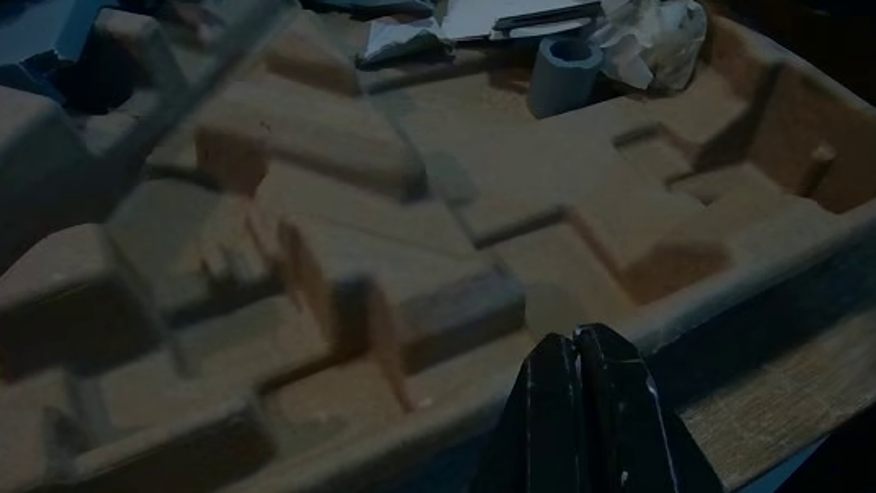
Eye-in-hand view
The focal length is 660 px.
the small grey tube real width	1.0 inches
